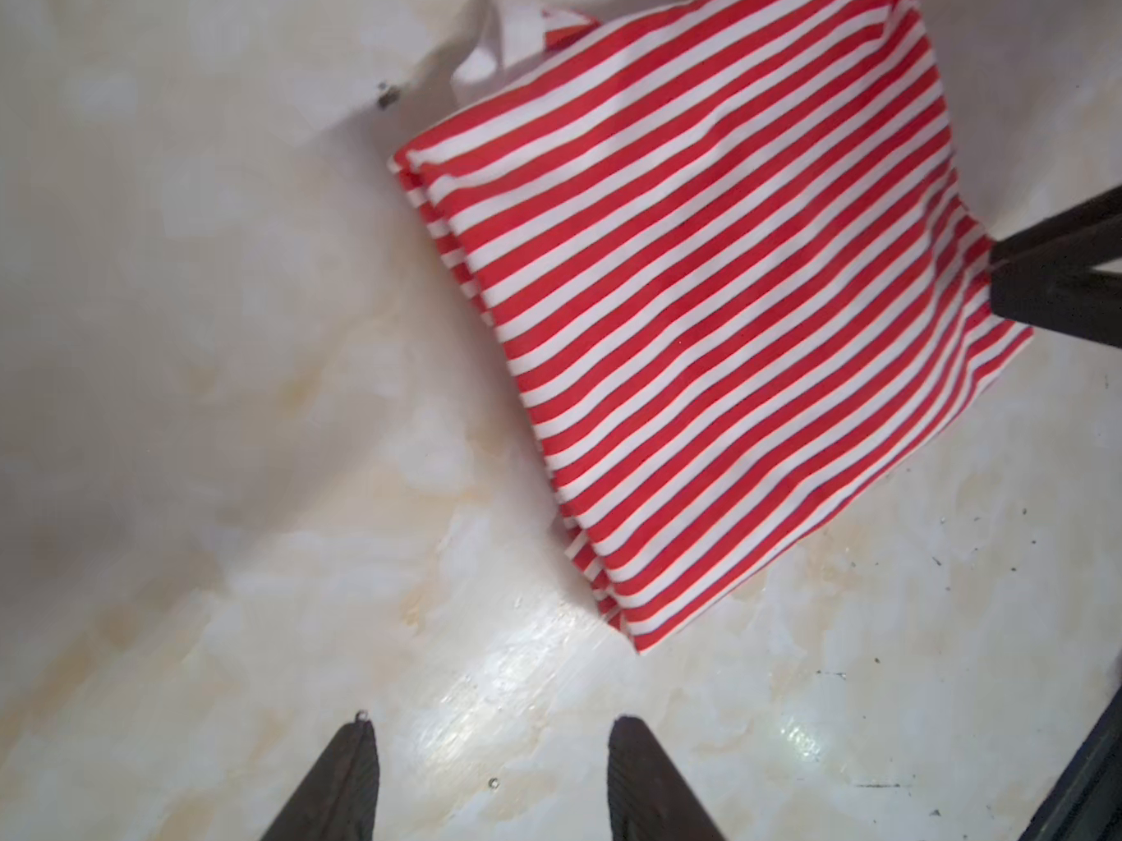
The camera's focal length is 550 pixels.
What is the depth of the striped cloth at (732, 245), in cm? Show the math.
Physical size ≈ 15.6 cm
Opposite edges: (628, 18), (850, 499)
Size in pixels = sqrt((850 - 628)^2 + (499 - 18)^2) = 530 px
Distance = focal length * physical size / size in pixels = 550 * 15.6 / 530 = 16.2 cm
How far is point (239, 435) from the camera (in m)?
0.157
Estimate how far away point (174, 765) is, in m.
0.156
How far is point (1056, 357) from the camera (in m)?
0.260
